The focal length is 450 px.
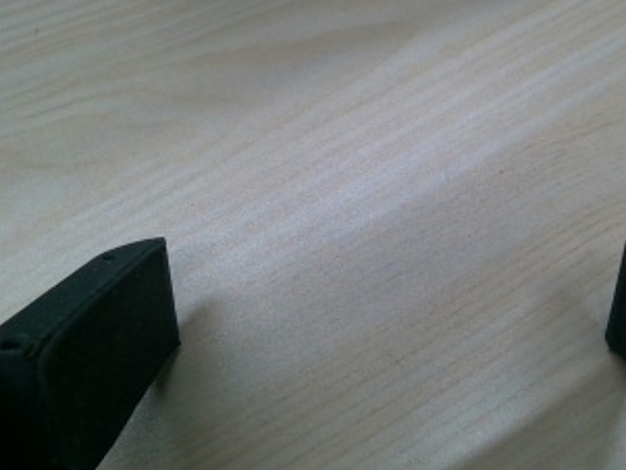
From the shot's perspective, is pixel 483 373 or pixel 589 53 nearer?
pixel 483 373

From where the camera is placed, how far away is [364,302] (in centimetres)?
10.5

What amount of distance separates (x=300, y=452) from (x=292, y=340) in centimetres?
2.3

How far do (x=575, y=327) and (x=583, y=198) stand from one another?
1.36 inches

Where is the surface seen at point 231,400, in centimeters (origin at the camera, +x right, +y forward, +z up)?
(-1.7, 9.9, -3.6)

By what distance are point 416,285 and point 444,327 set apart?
11 millimetres

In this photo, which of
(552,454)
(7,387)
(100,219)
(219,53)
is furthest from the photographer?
(219,53)

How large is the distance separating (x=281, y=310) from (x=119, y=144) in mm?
67

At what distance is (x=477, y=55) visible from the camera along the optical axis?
0.438 ft

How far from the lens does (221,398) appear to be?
0.326 ft

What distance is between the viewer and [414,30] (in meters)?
0.139

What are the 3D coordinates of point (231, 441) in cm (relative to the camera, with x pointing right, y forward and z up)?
(-1.7, 9.6, -4.3)

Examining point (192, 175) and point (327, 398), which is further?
point (192, 175)

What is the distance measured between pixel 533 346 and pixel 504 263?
2.0 centimetres

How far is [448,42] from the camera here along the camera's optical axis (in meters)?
0.136

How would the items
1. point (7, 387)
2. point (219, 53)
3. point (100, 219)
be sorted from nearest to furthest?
1. point (7, 387)
2. point (100, 219)
3. point (219, 53)

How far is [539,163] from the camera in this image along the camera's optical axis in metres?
0.116

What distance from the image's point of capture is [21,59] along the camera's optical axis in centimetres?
14.6

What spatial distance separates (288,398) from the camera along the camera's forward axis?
9.8cm

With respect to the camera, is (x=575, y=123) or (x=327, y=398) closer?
(x=327, y=398)

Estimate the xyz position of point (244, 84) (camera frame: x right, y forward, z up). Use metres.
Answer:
(-0.020, 0.135, 0.045)

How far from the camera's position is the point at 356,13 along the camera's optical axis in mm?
144
